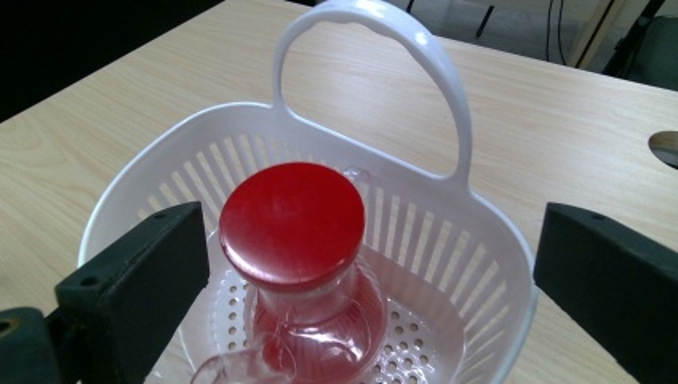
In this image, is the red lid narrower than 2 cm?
no
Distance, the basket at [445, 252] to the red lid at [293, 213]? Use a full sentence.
Measured point to point, the basket at [445, 252] and the red lid at [293, 213] are 8.2 cm apart.
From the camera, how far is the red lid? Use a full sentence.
From the viewpoint of this photo, the red lid is 10.3 cm away.
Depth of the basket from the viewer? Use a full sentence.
The depth of the basket is 15.4 cm.
